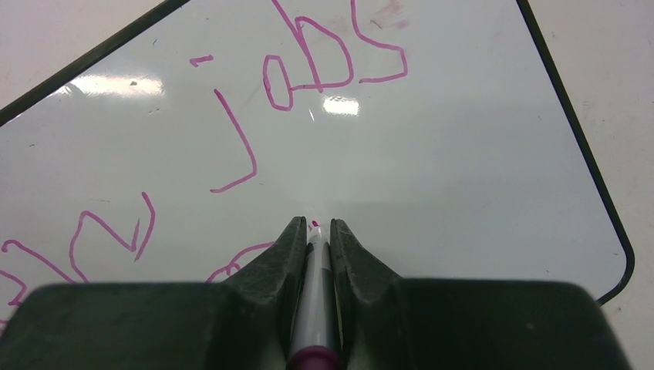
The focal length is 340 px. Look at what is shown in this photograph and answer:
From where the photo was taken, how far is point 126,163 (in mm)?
166

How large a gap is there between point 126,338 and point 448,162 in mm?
183

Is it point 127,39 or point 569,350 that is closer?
point 569,350

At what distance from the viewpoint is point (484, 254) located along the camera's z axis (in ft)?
0.664

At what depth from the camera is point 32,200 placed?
16.3 centimetres

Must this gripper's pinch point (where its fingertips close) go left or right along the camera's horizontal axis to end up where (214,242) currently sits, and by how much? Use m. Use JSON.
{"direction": "left", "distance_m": 0.056}

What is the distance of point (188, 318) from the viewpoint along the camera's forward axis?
31 millimetres

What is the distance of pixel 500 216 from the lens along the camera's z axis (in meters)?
0.199

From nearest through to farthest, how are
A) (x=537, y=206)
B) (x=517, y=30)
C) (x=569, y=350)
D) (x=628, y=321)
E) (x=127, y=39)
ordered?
(x=569, y=350), (x=127, y=39), (x=517, y=30), (x=537, y=206), (x=628, y=321)

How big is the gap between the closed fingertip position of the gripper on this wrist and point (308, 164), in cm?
4.1

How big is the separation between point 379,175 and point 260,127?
0.225 ft

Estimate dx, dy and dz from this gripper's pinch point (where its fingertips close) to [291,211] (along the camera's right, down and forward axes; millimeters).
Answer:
(-15, -4, 32)

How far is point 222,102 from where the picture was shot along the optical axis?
0.546ft

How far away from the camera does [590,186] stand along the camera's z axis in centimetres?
20.5

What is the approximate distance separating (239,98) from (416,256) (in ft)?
0.433

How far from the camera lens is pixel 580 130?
0.648 ft

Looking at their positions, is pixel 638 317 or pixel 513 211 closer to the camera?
pixel 513 211

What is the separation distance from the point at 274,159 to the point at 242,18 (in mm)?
70

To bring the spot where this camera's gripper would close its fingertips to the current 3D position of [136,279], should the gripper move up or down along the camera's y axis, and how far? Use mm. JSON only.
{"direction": "down", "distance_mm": 33}

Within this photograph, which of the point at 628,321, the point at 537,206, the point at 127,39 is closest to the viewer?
the point at 127,39

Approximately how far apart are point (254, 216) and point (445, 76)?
12.7 cm

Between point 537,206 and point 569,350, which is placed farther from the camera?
point 537,206

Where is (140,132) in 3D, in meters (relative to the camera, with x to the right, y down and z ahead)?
(-0.090, -0.026, 0.164)

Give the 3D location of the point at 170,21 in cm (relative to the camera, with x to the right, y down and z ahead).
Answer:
(-7.2, -7.7, 15.7)

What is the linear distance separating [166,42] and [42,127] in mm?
72

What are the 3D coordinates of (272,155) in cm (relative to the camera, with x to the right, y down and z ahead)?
(-2.7, -1.5, 17.5)

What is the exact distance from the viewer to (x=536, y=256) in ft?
0.683
